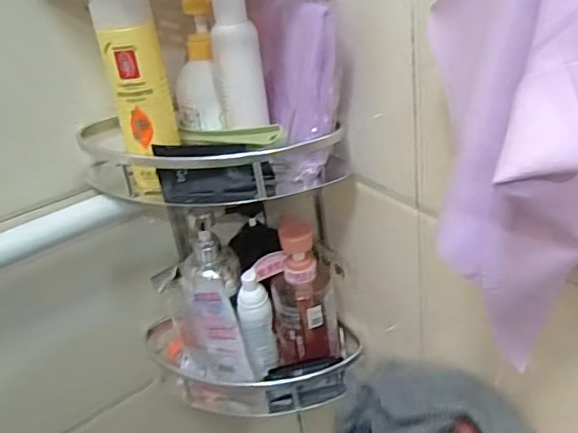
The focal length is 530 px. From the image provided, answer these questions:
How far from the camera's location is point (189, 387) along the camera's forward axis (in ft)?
2.238

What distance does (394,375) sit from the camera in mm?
590

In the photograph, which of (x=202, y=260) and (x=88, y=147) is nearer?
(x=88, y=147)

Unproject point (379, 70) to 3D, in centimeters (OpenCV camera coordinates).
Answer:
(8.1, -13.1, 46.4)

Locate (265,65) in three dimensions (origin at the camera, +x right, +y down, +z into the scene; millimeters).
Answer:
(-23, -154, 532)

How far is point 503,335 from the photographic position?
1.078 ft

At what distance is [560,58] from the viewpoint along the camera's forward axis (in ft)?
0.675

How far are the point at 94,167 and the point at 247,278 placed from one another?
0.209m

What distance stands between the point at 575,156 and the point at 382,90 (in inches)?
11.21

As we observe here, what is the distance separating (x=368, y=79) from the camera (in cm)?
48.1

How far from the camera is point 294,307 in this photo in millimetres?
627

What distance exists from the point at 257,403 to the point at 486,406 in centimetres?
32.3

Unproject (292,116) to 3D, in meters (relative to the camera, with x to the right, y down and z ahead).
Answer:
(0.004, -0.096, 0.503)

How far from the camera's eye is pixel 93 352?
4.100 feet

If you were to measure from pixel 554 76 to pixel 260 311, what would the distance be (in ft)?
1.609

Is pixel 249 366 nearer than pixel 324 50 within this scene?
No

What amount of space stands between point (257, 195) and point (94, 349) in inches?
35.37

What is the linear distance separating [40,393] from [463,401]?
0.899 m

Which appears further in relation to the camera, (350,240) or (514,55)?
(350,240)

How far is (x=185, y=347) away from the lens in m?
0.711

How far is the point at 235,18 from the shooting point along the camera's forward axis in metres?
0.481

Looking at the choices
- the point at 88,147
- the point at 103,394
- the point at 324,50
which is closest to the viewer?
the point at 324,50

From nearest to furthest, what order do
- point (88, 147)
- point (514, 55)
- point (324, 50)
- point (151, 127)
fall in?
point (514, 55), point (324, 50), point (151, 127), point (88, 147)
